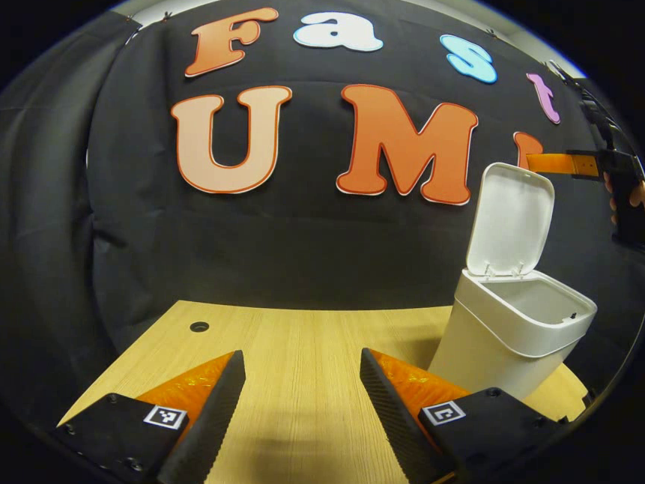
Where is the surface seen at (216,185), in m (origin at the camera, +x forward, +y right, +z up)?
(0.494, -0.237, 0.149)

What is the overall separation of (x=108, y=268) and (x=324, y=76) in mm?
755

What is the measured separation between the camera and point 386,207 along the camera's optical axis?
0.549 metres

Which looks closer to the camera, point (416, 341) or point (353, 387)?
point (353, 387)

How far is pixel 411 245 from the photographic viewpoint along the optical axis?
0.589 m

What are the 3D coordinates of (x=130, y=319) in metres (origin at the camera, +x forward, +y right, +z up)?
(0.499, -0.554, -0.254)

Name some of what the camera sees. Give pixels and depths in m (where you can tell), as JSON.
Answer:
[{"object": "light wood desktop", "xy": [298, 336], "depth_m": 0.552}, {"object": "white bin", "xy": [511, 329]}]

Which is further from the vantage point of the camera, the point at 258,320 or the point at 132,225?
the point at 258,320

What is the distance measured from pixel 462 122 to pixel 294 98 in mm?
421

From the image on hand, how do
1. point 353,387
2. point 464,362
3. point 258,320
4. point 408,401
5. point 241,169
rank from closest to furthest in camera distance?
point 408,401, point 464,362, point 353,387, point 241,169, point 258,320

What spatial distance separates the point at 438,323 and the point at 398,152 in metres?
0.525

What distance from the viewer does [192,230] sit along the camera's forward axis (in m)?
0.535

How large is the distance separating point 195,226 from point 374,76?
0.605m

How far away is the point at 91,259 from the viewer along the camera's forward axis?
38.3 cm

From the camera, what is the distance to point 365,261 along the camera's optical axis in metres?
0.598

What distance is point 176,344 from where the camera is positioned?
1.503 feet

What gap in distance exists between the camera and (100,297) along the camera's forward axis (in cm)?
42.1

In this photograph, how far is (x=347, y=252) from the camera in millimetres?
584
